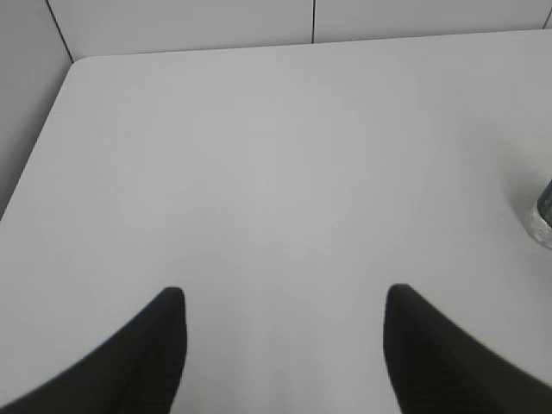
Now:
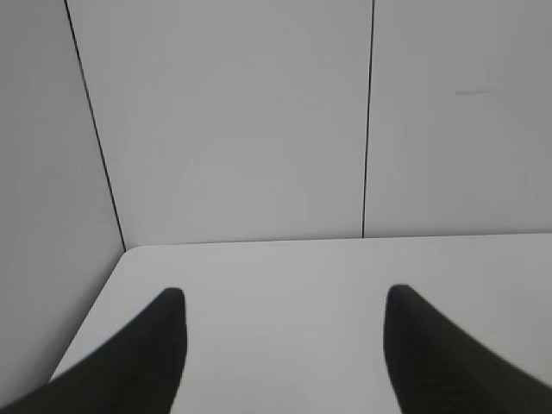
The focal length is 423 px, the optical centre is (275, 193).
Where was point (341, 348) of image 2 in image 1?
[287, 136]
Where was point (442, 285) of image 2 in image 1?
[381, 82]
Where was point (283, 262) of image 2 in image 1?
[234, 68]
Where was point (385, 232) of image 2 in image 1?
[334, 36]
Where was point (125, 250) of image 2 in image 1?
[72, 61]
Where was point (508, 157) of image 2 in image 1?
out of view
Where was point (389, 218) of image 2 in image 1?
[338, 20]
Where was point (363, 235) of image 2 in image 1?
[314, 40]
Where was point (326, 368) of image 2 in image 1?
[273, 152]
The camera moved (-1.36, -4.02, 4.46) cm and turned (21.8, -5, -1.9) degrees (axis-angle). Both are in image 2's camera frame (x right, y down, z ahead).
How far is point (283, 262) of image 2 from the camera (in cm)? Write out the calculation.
Same point in image 1: (234, 68)
Lens distortion: small
With the camera's turn undone = (234, 68) rotated by (-21.8, 5, 1.9) degrees = (274, 232)
Disparity in y = 232 - 262 = -30 px
Pixels from centre = 232 - 193 = 39 px
Depth = (focal length × move down - pixels from centre × move ahead) / disparity = (423 × (-4.02) - 39 × 4.46) / (-30) = (-1700.46 - 173.94) / (-30) = -1874.4 / (-30) = 62.5 cm
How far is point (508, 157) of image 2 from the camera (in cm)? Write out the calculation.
Same point in image 1: out of view, so can't triangulate
Depth ≈ 62.0 cm
